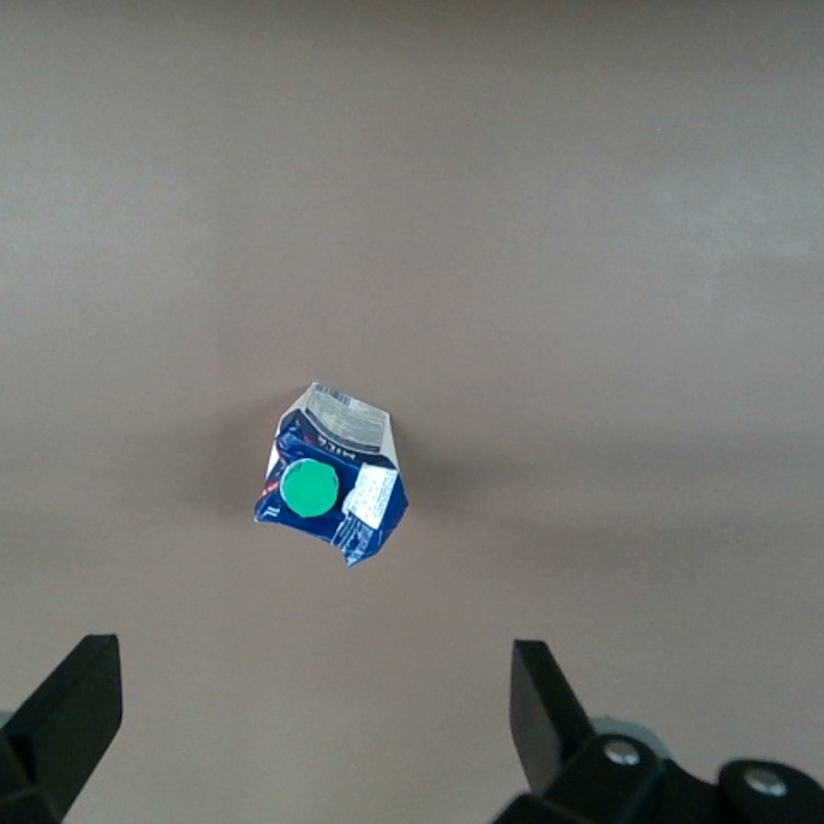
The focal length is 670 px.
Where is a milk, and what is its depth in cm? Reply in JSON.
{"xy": [332, 476], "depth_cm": 38.0}
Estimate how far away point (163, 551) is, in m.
0.585
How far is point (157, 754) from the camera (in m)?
0.617
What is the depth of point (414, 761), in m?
0.624
